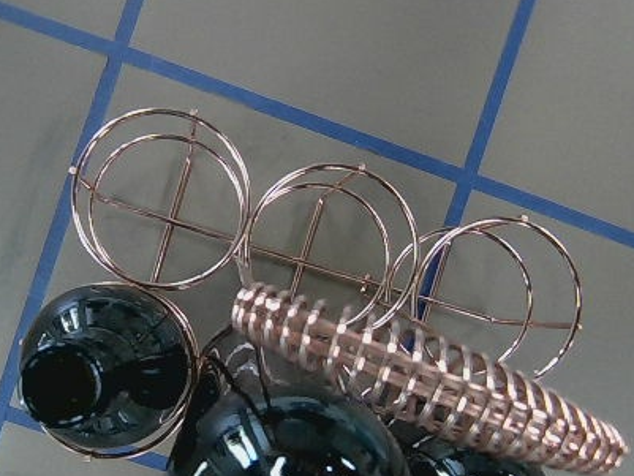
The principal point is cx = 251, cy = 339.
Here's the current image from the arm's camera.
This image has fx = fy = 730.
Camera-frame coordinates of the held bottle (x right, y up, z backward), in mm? (10, -34, -184)
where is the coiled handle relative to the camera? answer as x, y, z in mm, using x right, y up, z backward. (37, -9, -150)
